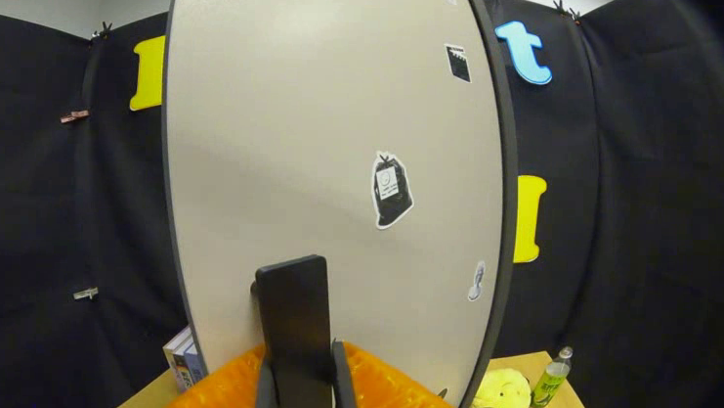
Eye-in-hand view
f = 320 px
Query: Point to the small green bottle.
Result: column 552, row 382
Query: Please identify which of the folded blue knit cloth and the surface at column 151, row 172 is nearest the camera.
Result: not found
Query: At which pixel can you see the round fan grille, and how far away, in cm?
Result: not in this picture
